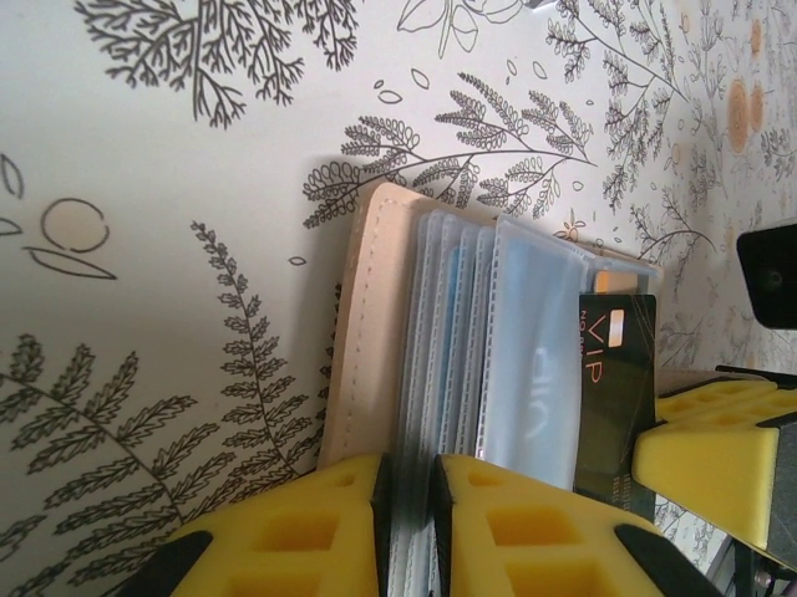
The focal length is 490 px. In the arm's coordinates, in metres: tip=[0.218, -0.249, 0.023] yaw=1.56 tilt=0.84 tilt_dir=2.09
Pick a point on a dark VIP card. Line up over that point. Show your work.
Dark VIP card: pixel (618, 322)
Where the gripper would land: (410, 475)
Gap right in the picture ≈ 0.078 m
Gap up in the picture ≈ 0.023 m
Picture right, in the arm's axes = (cos(yaw), sin(yaw)) = (cos(1.56), sin(1.56)) = (0.011, 1.000)
Picture up, in the arm's axes = (-sin(yaw), cos(yaw)) = (-1.000, 0.011)
Move = gap right · picture right + gap up · picture up = 0.078 · (0.011, 1.000) + 0.023 · (-1.000, 0.011) = (-0.022, 0.078) m
Target = tip + move = (0.218, -0.249) + (-0.022, 0.078) = (0.196, -0.171) m
Distance to move = √((-0.022)² + 0.078²) = 0.081 m
Lined up to begin with (within 0.02 m)? 0.081 ≥ 0.02, so no
